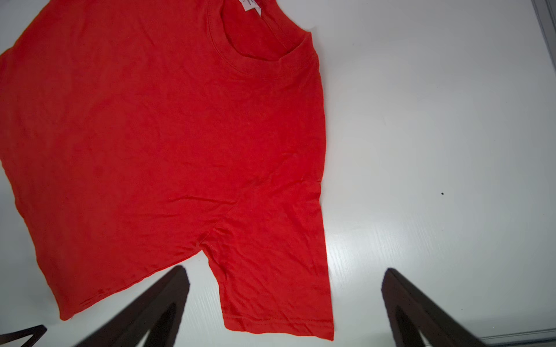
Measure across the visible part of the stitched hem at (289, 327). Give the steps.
True size ≈ 16.3 cm
Opposite edges: (224, 324), (333, 330)
Apparent size = √((333 - 224)² + (330 - 324)²) = 109 px
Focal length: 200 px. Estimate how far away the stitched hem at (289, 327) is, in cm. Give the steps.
Depth = focal length × true size / apparent size = 200 × 16.3 / 109 = 29.9 cm
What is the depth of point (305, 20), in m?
0.250
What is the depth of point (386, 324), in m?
0.251
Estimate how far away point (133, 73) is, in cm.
31.1
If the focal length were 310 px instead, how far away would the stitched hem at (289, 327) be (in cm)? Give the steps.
Depth = focal length × true size / apparent size = 310 × 16.3 / 109 = 46.4 cm
